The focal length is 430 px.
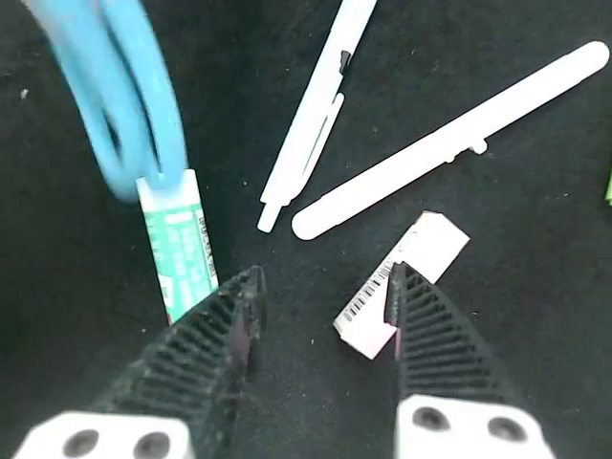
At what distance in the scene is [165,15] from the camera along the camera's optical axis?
16.0 cm

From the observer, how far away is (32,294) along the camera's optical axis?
0.162 metres

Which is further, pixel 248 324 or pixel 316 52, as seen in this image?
pixel 316 52

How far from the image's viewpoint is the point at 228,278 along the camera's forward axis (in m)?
0.169

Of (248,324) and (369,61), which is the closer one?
(248,324)

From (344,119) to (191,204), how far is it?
68 mm

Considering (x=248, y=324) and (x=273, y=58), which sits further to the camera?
(x=273, y=58)

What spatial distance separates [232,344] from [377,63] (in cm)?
12.3

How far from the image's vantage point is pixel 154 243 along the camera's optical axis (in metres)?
0.149

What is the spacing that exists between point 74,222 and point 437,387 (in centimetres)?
13.8

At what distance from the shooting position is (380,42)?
17.0 centimetres

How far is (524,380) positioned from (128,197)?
178mm

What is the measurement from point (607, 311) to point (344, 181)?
12.8cm

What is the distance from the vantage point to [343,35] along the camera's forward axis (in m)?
0.159

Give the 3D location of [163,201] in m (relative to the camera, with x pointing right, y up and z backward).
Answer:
(-0.046, 0.008, -0.144)

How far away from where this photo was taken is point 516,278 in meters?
0.182

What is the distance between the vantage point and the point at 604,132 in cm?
18.2

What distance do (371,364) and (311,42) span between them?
0.428ft

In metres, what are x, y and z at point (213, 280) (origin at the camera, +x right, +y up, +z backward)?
(-0.031, -0.020, -0.157)

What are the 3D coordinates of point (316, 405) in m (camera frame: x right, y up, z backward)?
(0.006, -0.074, -0.177)

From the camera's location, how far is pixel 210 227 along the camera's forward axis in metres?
0.167
